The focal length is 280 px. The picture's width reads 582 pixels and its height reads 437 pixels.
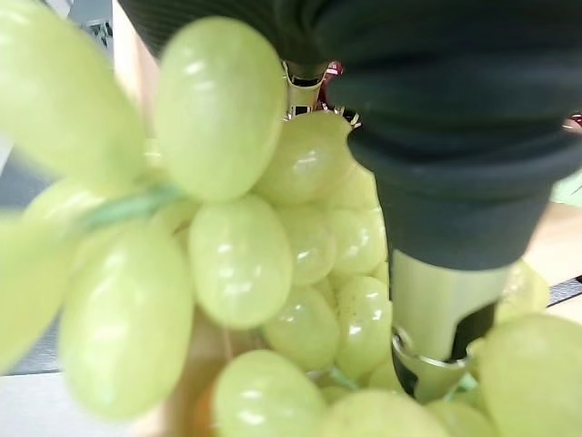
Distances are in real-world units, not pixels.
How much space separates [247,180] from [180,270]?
1.24 inches

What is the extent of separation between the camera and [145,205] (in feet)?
0.259

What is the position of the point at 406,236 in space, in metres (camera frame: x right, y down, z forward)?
(0.024, 0.000, 0.063)

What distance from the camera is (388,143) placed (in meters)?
0.055

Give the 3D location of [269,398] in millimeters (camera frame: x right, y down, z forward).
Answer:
(-7, 43, 75)

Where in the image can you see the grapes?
(236, 255)

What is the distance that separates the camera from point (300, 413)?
7.5cm

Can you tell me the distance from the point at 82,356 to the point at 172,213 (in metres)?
0.040

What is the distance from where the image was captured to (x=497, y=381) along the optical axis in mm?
67

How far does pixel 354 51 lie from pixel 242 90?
26mm

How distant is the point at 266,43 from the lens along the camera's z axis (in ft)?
0.216

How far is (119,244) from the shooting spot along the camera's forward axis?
7.5 cm

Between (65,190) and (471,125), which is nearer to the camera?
(471,125)

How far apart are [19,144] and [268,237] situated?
61 millimetres

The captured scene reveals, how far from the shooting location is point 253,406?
73 mm

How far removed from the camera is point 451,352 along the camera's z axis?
0.072 m

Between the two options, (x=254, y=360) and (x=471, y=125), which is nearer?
(x=471, y=125)
